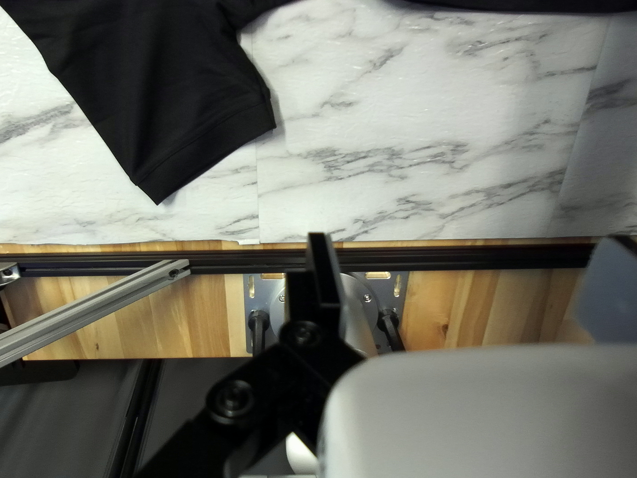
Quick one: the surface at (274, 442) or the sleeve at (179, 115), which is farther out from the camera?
The sleeve at (179, 115).
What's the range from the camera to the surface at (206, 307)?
Approximately 54.5 centimeters.
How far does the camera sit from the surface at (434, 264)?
Approximately 52.1 centimeters.
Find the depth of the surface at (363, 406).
Approximately 7.3 centimeters.
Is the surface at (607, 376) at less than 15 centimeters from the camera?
Yes.
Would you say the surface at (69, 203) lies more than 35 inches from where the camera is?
No.
